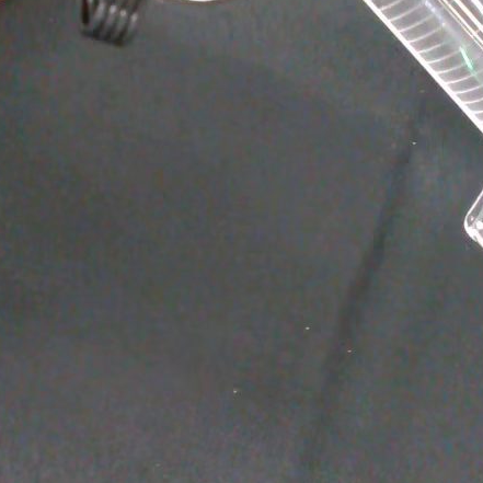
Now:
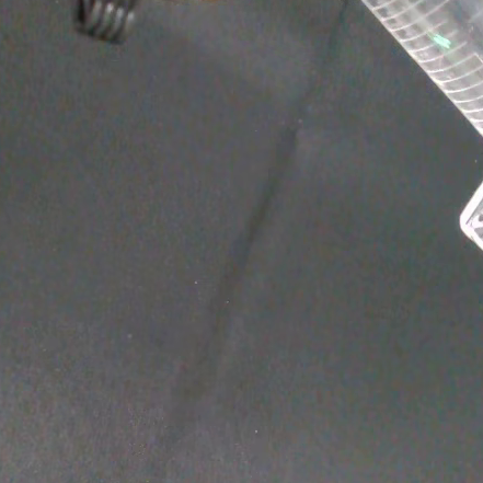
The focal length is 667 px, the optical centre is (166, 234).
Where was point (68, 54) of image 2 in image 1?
[149, 98]
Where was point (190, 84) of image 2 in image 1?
[280, 116]
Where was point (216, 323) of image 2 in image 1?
[337, 376]
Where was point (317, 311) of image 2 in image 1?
[467, 361]
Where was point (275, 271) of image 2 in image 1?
[405, 313]
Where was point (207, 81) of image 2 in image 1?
[299, 111]
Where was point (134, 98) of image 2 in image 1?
[220, 134]
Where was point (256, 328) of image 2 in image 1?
[390, 381]
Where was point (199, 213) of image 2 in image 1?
[304, 249]
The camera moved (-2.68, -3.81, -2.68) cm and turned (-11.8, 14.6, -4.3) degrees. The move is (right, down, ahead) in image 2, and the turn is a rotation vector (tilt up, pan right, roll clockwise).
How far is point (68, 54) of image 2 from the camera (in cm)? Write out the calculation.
Same point in image 1: (149, 98)
Lens distortion: small
Without the rotation = (149, 98) rotated by (11.8, -14.6, 4.3) degrees = (-17, -71)
Shift in y = -71 - 54 = -125 px
Pixels from centre = -71 - 234 = -305 px
Depth = (focal length * move down - pixels from centre * move ahead) / shift = (667 * (-3.81) - (-305) * (-2.68)) / (-125) = (-2541.27 - 817.4) / (-125) = -3358.67 / (-125) = 26.9 cm
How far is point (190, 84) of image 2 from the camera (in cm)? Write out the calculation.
Same point in image 1: (280, 116)
Lens distortion: small
Without the rotation = (280, 116) rotated by (11.8, -14.6, 4.3) degrees = (124, -28)
Shift in y = -28 - 84 = -112 px
Pixels from centre = -28 - 234 = -262 px
Depth = (focal length * move down - pixels from centre * move ahead) / shift = (667 * (-3.81) - (-262) * (-2.68)) / (-112) = (-2541.27 - 702.16) / (-112) = -3243.43 / (-112) = 29.0 cm
